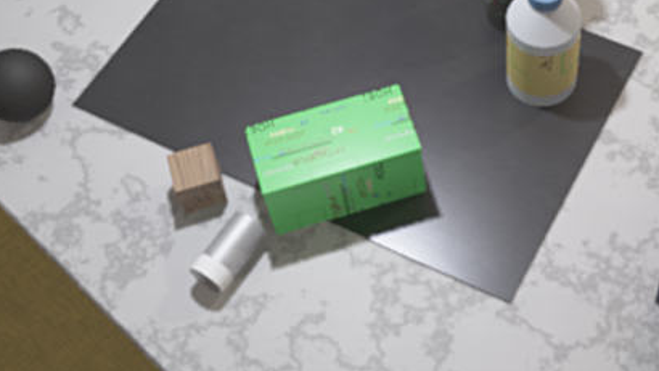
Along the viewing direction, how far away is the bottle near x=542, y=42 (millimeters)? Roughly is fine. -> 958
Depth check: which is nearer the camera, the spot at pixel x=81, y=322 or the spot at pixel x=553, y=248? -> spot at pixel x=553, y=248
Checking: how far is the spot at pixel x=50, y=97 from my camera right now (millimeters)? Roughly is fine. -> 1074
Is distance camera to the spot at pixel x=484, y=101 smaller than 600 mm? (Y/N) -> N
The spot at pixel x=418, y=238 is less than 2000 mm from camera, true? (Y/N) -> Y
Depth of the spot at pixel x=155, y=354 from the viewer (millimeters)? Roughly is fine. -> 968
